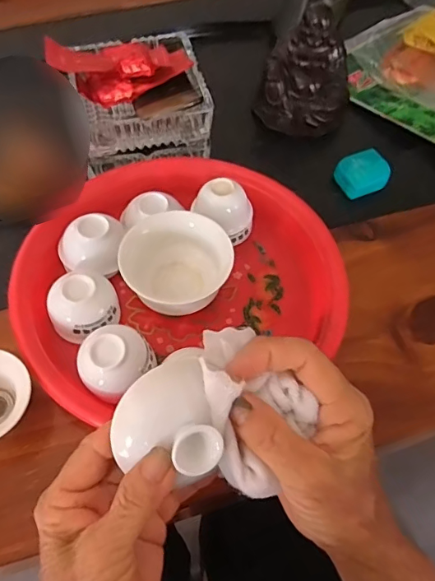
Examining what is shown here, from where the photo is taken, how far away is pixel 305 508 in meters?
0.23

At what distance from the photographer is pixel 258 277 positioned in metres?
0.41

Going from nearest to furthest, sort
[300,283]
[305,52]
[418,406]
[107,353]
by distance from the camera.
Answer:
1. [107,353]
2. [418,406]
3. [300,283]
4. [305,52]

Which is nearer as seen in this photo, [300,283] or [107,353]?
[107,353]

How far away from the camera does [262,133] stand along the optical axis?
1.759ft

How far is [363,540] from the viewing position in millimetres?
237

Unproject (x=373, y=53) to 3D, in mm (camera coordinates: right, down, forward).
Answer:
(166, -252, 546)

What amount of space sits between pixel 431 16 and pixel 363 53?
0.305 ft

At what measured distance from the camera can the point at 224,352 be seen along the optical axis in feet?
0.84

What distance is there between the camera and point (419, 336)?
39.1 centimetres

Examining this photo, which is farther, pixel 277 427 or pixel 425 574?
pixel 425 574

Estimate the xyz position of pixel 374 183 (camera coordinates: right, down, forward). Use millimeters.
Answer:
(145, -99, 466)

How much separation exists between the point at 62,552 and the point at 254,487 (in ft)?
0.32

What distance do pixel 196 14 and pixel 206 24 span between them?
0.02 metres

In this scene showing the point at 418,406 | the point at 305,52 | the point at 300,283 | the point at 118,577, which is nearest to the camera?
the point at 118,577

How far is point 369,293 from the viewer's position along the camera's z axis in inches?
15.93

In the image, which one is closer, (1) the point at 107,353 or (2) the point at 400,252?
(1) the point at 107,353

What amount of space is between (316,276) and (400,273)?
77 mm

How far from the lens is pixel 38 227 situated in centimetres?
40.0

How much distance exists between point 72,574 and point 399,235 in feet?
1.19

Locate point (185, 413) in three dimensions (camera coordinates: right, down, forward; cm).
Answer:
(-1.6, 6.2, 23.9)

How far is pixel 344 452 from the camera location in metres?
0.24

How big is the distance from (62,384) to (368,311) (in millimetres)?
245
